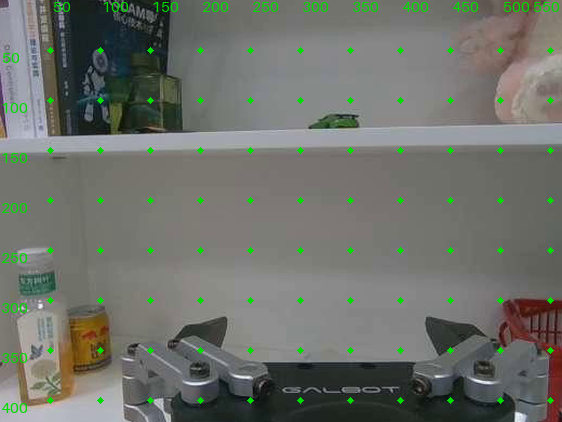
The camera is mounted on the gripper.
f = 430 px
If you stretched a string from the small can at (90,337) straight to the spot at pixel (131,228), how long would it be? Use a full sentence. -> Going straight from the small can at (90,337) to the spot at pixel (131,228) covers 20.3 centimeters.
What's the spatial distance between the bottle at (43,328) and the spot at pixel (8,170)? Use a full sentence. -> Going straight from the bottle at (43,328) to the spot at pixel (8,170) covers 24.8 centimeters.
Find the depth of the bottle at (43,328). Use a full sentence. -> From where the picture was taken, the bottle at (43,328) is about 55.8 centimeters away.
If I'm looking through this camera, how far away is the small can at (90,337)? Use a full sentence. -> The depth of the small can at (90,337) is 64.1 centimeters.
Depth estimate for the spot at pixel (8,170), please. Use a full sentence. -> The depth of the spot at pixel (8,170) is 64.7 centimeters.
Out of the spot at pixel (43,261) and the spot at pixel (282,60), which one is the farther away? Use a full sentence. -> As for the spot at pixel (43,261) and the spot at pixel (282,60), the farther away is the spot at pixel (282,60).
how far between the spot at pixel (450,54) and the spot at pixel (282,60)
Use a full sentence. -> The distance of the spot at pixel (450,54) from the spot at pixel (282,60) is about 24.7 centimeters.
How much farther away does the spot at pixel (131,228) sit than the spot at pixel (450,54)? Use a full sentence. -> From the viewpoint, the spot at pixel (131,228) is farther than the spot at pixel (450,54) by approximately 17.0 centimeters.
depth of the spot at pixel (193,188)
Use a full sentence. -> The range from the camera to the spot at pixel (193,188) is 72.7 centimeters.
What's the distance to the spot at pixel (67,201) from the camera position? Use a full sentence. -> Relative to the camera, the spot at pixel (67,201) sits at a depth of 75.6 centimeters.
